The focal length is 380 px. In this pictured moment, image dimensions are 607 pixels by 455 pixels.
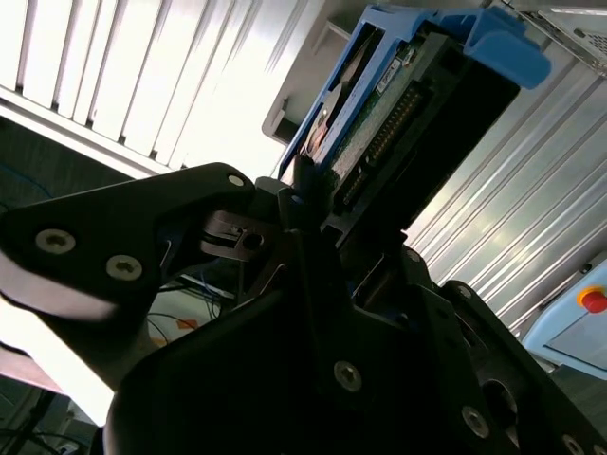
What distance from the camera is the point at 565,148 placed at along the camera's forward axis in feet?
1.460

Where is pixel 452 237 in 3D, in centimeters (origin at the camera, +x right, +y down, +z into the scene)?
(20.7, 1.7, 51.6)

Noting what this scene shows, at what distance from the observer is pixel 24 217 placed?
7.1 centimetres

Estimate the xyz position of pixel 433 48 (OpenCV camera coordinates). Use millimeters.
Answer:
(35, -48, 101)

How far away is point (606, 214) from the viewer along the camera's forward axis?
49.0cm

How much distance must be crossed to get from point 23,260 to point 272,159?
40.8 cm

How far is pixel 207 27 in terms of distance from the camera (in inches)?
15.20

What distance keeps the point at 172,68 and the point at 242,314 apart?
15.87 inches

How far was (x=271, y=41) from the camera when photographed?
1.285 feet

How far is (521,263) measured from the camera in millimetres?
533

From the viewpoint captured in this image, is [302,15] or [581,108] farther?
[581,108]

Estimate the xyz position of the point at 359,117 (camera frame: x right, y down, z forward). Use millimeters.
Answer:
(21, -40, 138)

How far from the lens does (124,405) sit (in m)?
0.055

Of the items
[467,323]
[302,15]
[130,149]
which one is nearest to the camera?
[467,323]

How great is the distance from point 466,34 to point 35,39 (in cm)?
46.4

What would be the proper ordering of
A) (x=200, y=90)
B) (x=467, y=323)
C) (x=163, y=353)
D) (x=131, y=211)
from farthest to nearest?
(x=200, y=90) → (x=467, y=323) → (x=131, y=211) → (x=163, y=353)

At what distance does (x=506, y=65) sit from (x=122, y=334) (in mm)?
106

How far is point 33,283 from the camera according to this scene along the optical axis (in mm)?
64

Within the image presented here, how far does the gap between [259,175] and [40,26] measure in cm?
27.8

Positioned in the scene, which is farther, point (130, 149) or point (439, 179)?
point (130, 149)

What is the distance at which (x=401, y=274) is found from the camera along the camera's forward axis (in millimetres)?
117

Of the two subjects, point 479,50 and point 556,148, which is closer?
point 479,50

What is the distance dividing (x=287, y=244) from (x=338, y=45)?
0.342 m
